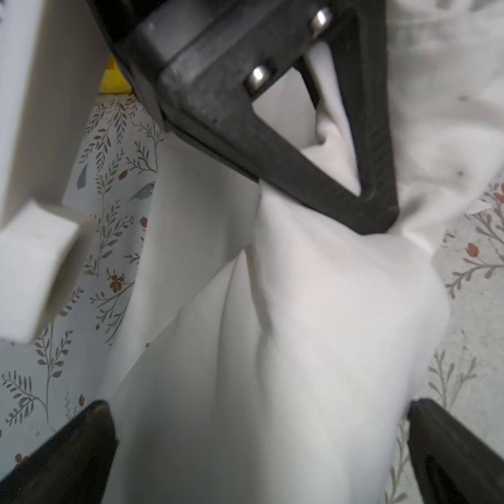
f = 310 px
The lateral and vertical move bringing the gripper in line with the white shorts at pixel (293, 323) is 0.01 m to the right and 0.04 m up.
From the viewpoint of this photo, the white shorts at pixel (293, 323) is 0.08 m away.
